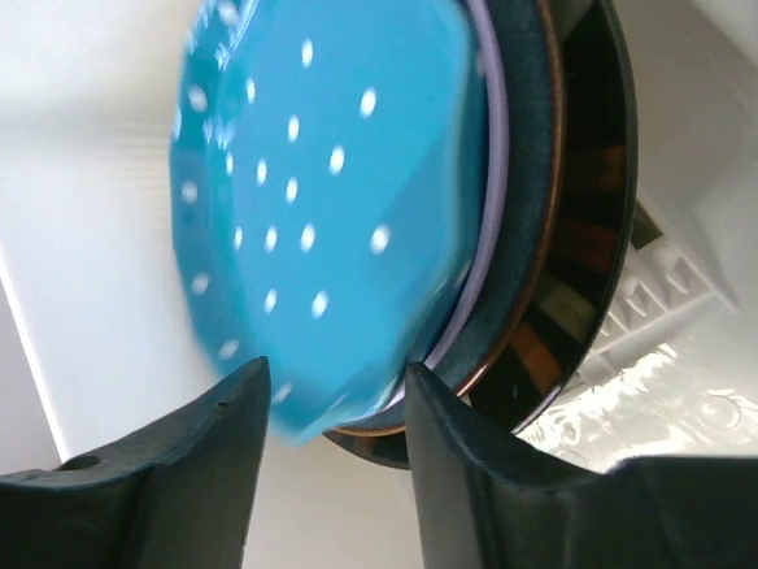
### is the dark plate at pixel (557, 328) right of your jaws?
Yes

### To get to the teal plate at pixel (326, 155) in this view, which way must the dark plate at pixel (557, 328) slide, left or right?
left

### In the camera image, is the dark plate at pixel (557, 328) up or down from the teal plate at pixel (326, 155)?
down

